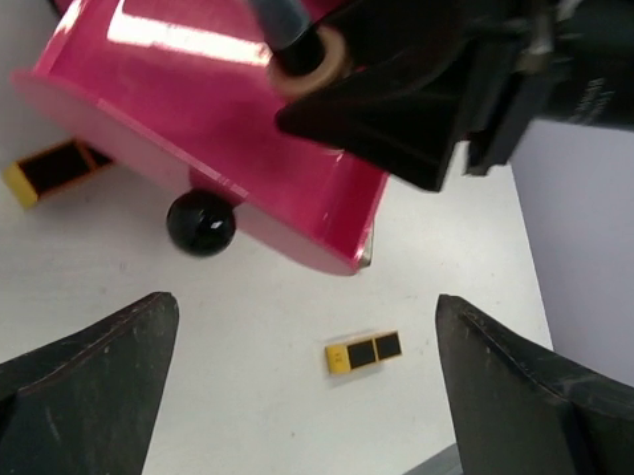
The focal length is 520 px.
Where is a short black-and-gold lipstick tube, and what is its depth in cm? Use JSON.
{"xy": [59, 170], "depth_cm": 28.2}
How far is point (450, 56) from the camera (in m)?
0.155
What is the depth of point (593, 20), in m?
0.164
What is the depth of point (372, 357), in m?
0.437
